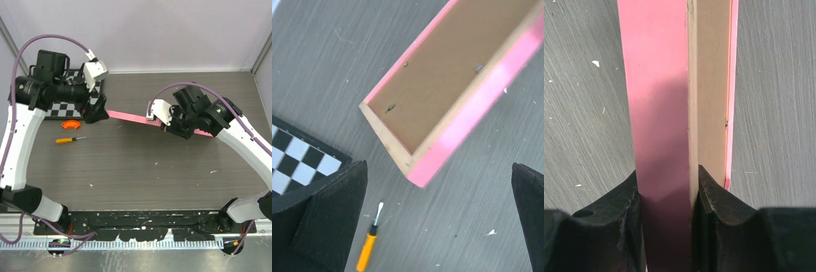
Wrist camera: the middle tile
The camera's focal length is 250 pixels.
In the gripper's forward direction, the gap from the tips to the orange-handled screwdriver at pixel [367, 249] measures 5 centimeters.
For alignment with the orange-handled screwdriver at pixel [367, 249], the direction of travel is left.
